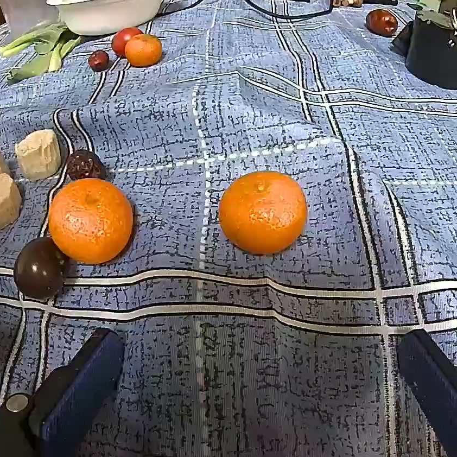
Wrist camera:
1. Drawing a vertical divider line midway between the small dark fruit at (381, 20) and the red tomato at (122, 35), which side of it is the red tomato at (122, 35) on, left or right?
Left
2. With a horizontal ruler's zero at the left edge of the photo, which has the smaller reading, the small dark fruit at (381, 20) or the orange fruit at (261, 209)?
The orange fruit
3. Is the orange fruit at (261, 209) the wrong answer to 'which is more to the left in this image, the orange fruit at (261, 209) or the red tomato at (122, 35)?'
Yes
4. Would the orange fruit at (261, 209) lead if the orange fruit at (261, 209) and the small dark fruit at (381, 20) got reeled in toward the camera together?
Yes
